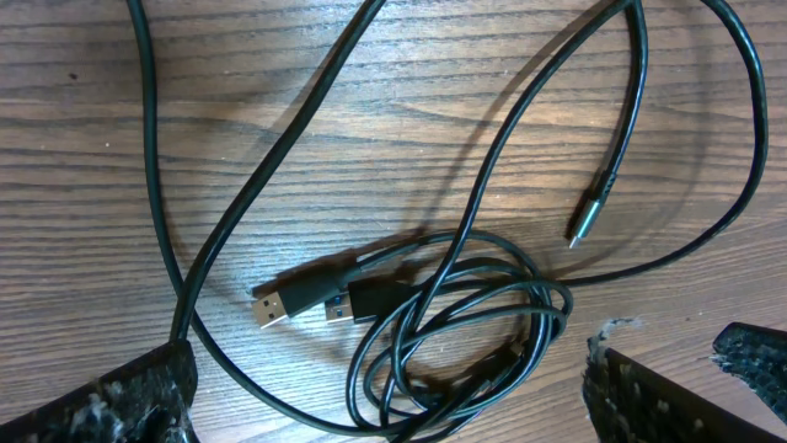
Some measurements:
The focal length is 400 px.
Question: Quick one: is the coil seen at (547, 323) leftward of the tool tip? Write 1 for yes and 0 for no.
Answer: 0

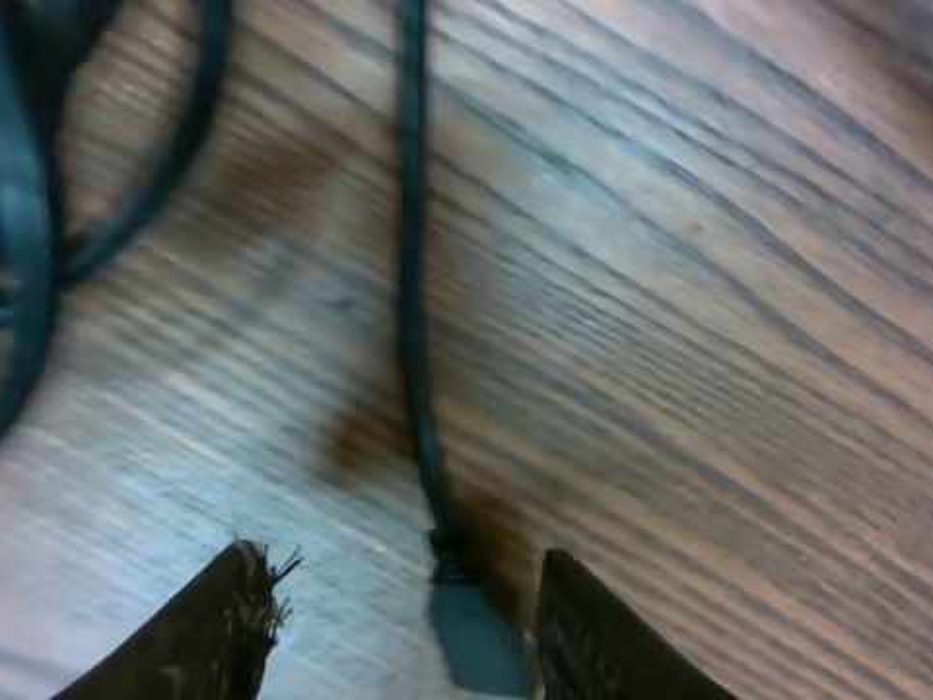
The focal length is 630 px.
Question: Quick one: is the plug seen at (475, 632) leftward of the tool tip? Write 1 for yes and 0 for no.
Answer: 0

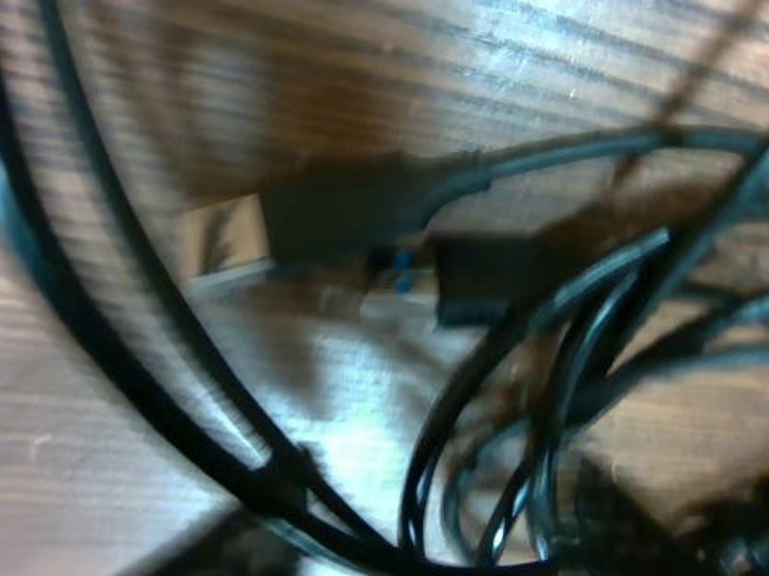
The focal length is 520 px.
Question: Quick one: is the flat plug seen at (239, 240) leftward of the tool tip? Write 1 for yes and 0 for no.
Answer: 1

